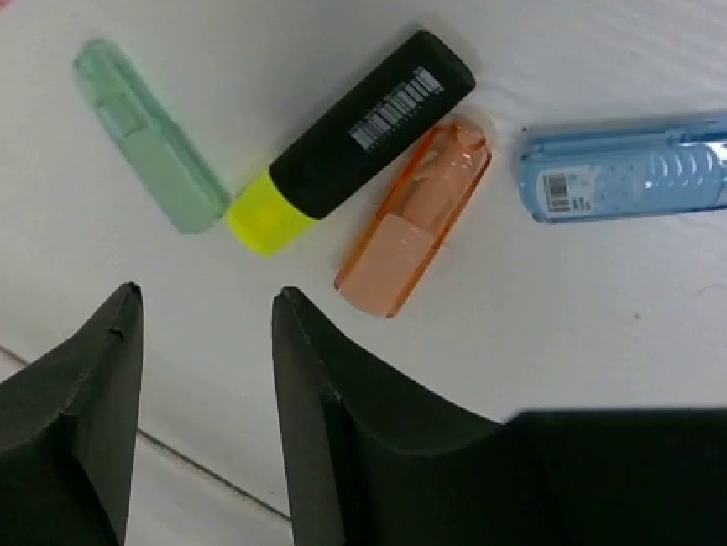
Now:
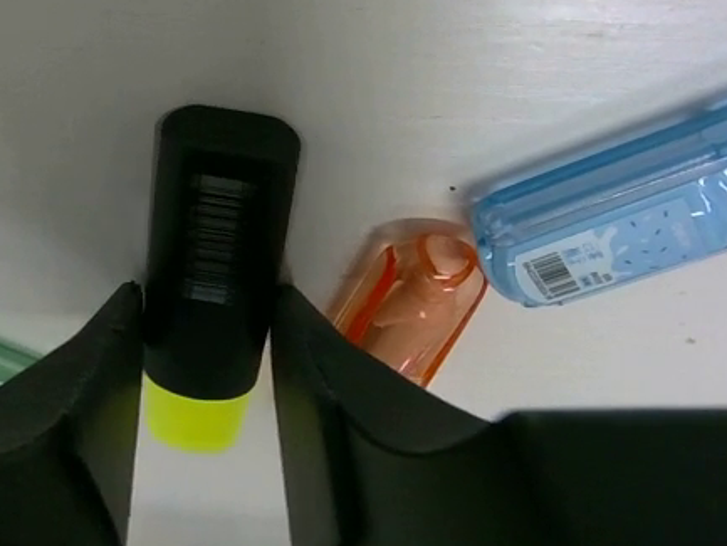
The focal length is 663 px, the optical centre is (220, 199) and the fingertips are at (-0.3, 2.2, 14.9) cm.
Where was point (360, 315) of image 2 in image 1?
[408, 168]
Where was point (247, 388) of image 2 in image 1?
[322, 215]
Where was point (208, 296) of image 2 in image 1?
[361, 139]
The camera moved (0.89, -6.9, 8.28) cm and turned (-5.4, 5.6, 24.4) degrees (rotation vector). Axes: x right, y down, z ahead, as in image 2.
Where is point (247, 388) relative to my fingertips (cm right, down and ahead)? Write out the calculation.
Match in image 1: (322, 215)
Lens distortion: small
Corrected for the turn = (322, 215) rotated by (5.4, -5.6, -24.4) degrees = (243, 125)
Parallax in y = 125 - 388 = -263 px
Pixels from centre = 125 - 199 = -74 px
Depth = (focal length * move down - pixels from centre * move ahead) / parallax = (663 * (-6.9) - (-74) * 8.28) / (-263) = (-4574.7 - (-612.72)) / (-263) = -3961.98 / (-263) = 15.1 cm
Right of the camera = (x - centre x) * depth / focal length = (247 - 220) * 15.1 / 663 = 0.6 cm
Down from the camera = (y - centre y) * depth / focal length = (388 - 199) * 15.1 / 663 = 4.3 cm
Offset = (right, down, depth) - fingertips = (0.6, 4.3, 15.1) - (-0.3, 2.2, 14.9) = (0.9, 2.1, 0.2) cm
Would closing now pinch that exact spot? maybe
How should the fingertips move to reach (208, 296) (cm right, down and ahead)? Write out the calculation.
Match in image 1: (361, 139)
Lens distortion: small
Corrected for the turn = (361, 139) rotated by (5.4, -5.6, -24.4) degrees = (248, 39)
Parallax in y = 39 - 296 = -257 px
Pixels from centre = 39 - 199 = -160 px
Depth = (focal length * move down - pixels from centre * move ahead) / parallax = (663 * (-6.9) - (-160) * 8.28) / (-257) = (-4574.7 - (-1324.8)) / (-257) = -3249.9 / (-257) = 12.6 cm
Right of the camera = (x - centre x) * depth / focal length = (208 - 220) * 12.6 / 663 = -0.2 cm
Down from the camera = (y - centre y) * depth / focal length = (296 - 199) * 12.6 / 663 = 1.8 cm
Offset = (right, down, depth) - fingertips = (-0.2, 1.8, 12.6) - (-0.3, 2.2, 14.9) = (0.1, -0.4, -2.3) cm
Would closing now pinch that exact spot? no
